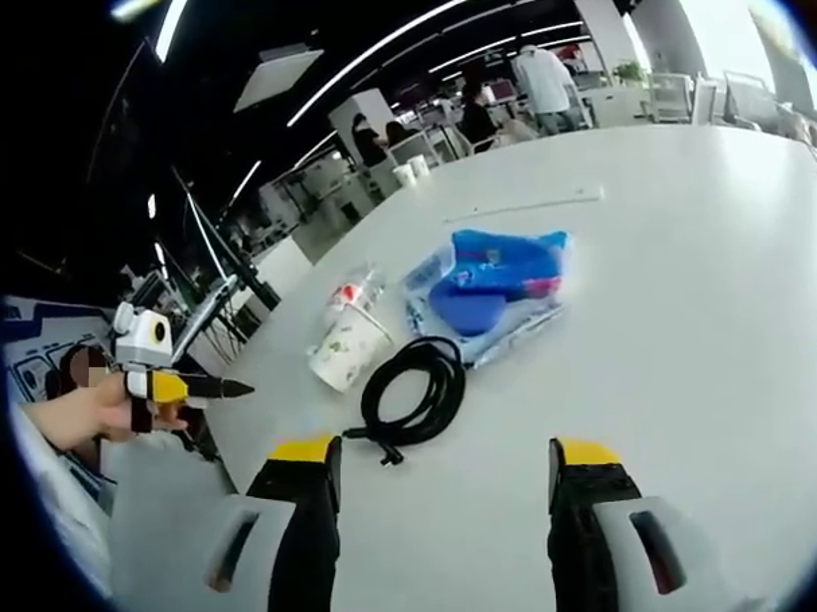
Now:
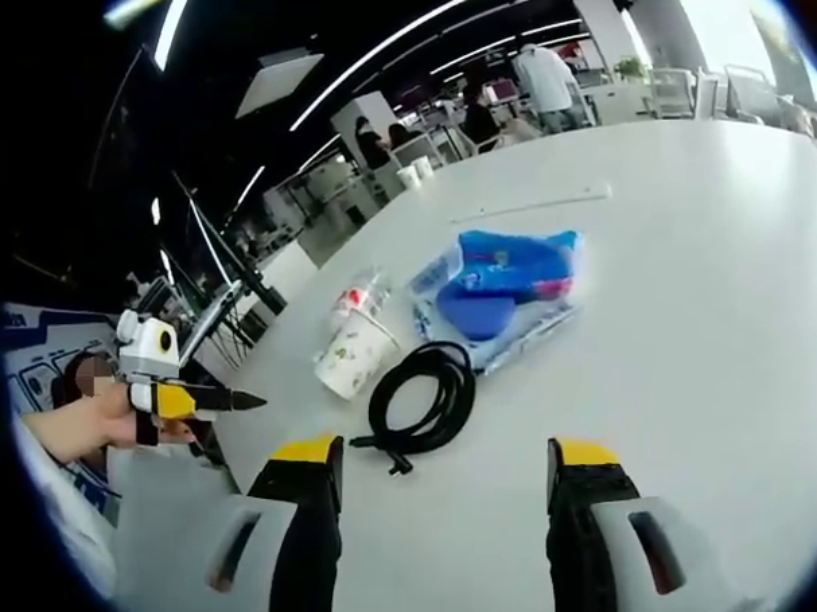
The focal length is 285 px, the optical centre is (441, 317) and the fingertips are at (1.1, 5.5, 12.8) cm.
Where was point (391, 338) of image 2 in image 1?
[384, 333]
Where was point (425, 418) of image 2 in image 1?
[417, 411]
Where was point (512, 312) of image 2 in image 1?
[502, 309]
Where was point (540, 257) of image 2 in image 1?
[531, 256]
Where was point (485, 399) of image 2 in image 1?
[475, 392]
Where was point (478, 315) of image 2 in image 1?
[470, 311]
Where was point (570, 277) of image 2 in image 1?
[559, 276]
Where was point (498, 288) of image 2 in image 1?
[490, 286]
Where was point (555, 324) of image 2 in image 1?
[543, 321]
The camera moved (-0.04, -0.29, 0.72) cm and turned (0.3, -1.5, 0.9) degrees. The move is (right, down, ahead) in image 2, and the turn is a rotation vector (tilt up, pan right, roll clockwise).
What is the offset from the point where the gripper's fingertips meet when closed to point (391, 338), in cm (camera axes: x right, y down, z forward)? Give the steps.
Same point in image 1: (384, 333)
Lens distortion: small
With the camera's turn undone = (384, 333) rotated by (-0.3, 1.5, -0.9) degrees = (392, 335)
Shift in y = 335 − 338 = -3 px, too small to triangulate
Depth by eye ≈ 29.1 cm
Right of the camera = (x − centre x) × depth ÷ focal length = (391 − 441) × 29.1 ÷ 285 = -5.1 cm
Down from the camera = (y − centre y) × depth ÷ focal length = (338 − 317) × 29.1 ÷ 285 = 2.1 cm
From the fingertips = (right, down, depth) − fingertips = (-5.1, 2.1, 29.1) − (1.1, 5.5, 12.8) = (-6.2, -3.4, 16.3) cm
Between the fingers? no
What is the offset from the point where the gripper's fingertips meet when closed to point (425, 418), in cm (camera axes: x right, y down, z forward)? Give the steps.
Same point in image 1: (417, 411)
Lens distortion: small
With the camera's turn undone = (417, 411) rotated by (-0.3, 1.5, -0.9) degrees = (426, 413)
Shift in y = 413 − 418 = -5 px, too small to triangulate
Depth by eye ≈ 22.1 cm
Right of the camera ≈ -1.2 cm
Down from the camera ≈ 8.3 cm
From the fingertips = (right, down, depth) − fingertips = (-1.2, 8.3, 22.1) − (1.1, 5.5, 12.8) = (-2.3, 2.8, 9.3) cm
Between the fingers? no
